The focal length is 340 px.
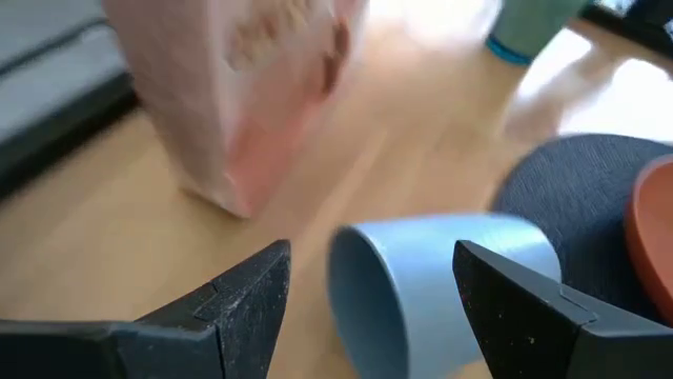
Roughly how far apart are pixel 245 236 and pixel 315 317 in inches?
2.44

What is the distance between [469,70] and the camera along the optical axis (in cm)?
33.9

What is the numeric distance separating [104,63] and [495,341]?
0.917 ft

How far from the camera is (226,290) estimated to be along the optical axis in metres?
0.071

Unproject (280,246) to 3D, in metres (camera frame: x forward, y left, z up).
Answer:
(0.099, 0.017, -0.016)

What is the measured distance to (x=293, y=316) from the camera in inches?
7.18

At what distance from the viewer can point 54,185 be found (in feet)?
0.638

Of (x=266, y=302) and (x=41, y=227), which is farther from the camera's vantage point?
(x=41, y=227)

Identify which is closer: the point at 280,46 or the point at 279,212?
the point at 280,46

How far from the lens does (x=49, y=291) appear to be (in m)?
0.166

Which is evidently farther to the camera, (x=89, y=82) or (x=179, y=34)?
(x=89, y=82)

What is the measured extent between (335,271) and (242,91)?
0.101 m

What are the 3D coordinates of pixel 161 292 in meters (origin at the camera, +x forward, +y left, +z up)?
(0.176, 0.093, -0.051)

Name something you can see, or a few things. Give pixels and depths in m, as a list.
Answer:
- small blue cup (442,276): 0.134 m

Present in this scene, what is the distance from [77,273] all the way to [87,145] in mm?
84

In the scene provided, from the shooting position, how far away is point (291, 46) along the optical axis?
173 mm

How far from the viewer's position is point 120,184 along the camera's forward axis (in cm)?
20.2

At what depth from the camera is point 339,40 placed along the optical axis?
0.232m
